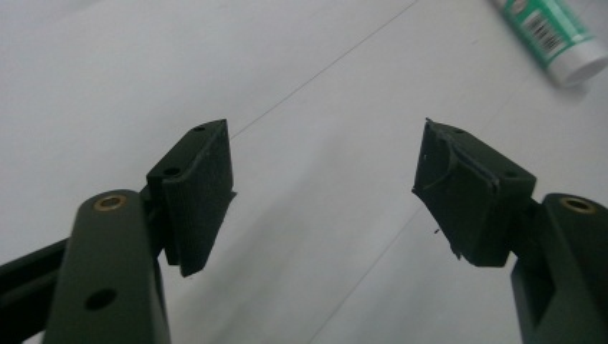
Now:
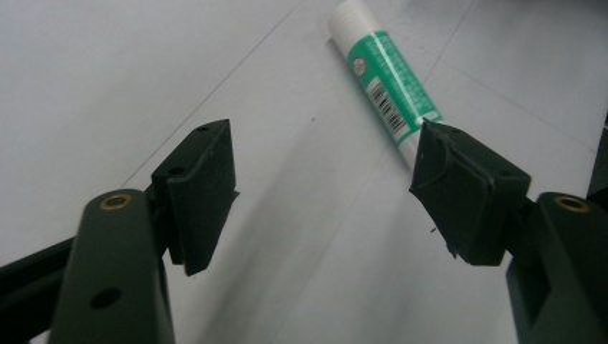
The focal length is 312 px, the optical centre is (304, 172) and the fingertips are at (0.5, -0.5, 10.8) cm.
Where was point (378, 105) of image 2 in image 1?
[532, 34]
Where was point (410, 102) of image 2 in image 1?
[569, 25]
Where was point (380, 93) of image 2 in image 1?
[537, 23]
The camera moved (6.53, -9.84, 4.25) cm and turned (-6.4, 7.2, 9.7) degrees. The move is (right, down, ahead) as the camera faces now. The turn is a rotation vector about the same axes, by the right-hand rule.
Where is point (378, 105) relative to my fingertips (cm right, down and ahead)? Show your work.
Same point in image 1: (532, 34)
Lens distortion: small
Without the rotation = (532, 34) rotated by (6.4, -7.2, -9.7) degrees = (460, -31)
Parallax in y = -31 − 105 = -136 px
Pixels from centre = -31 − 172 = -203 px
Depth = (focal length × move down − pixels from centre × move ahead) / parallax = (312 × (-9.84) − (-203) × 4.25) / (-136) = (-3070.08 − (-862.75)) / (-136) = -2207.33 / (-136) = 16.2 cm
Right of the camera = (x − centre x) × depth / focal length = (378 − 304) × 16.2 / 312 = 3.8 cm
Down from the camera = (y − centre y) × depth / focal length = (105 − 172) × 16.2 / 312 = -3.5 cm
Offset = (right, down, depth) − fingertips = (3.8, -3.5, 16.2) − (0.5, -0.5, 10.8) = (3.3, -3.0, 5.4) cm
Between the fingers? no
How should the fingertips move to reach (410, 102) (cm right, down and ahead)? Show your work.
Same point in image 1: (569, 25)
Lens distortion: small
Without the rotation = (569, 25) rotated by (6.4, -7.2, -9.7) degrees = (493, -44)
Parallax in y = -44 − 102 = -146 px
Pixels from centre = -44 − 172 = -216 px
Depth = (focal length × move down − pixels from centre × move ahead) / parallax = (312 × (-9.84) − (-216) × 4.25) / (-146) = (-3070.08 − (-918)) / (-146) = -2152.08 / (-146) = 14.7 cm
Right of the camera = (x − centre x) × depth / focal length = (410 − 304) × 14.7 / 312 = 5.0 cm
Down from the camera = (y − centre y) × depth / focal length = (102 − 172) × 14.7 / 312 = -3.3 cm
Offset = (right, down, depth) − fingertips = (5.0, -3.3, 14.7) − (0.5, -0.5, 10.8) = (4.5, -2.8, 3.9) cm
Between the fingers? no
